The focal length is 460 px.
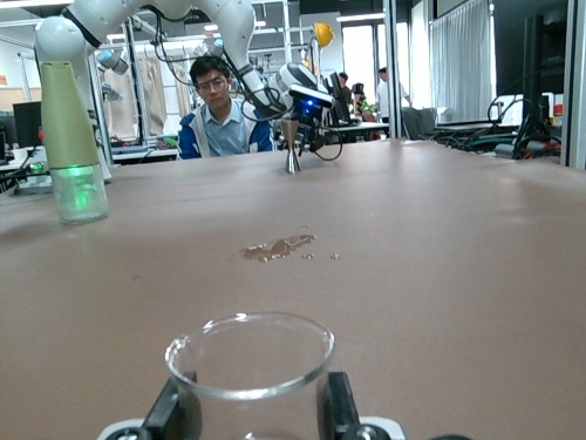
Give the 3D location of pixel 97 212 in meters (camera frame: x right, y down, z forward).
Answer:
(-0.298, -0.011, 0.689)

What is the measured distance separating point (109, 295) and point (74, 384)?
13.9cm

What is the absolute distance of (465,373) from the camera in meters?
0.215

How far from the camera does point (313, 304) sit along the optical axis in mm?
313

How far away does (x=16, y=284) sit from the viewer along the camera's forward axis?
0.416 m

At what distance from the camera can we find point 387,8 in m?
1.709

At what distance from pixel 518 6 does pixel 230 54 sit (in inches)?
31.51

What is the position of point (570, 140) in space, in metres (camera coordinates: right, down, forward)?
(0.413, -0.119, 0.675)

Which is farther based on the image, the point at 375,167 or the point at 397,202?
the point at 375,167

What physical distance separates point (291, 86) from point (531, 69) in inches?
25.10

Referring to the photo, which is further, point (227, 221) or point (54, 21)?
point (54, 21)

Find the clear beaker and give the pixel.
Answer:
(251, 396)

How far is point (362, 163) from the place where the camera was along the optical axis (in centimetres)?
112.1

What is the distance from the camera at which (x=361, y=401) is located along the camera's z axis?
202mm

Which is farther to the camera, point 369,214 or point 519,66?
point 519,66

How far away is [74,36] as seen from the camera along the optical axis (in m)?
1.025

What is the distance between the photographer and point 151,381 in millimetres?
233

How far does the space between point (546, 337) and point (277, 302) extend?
0.169m
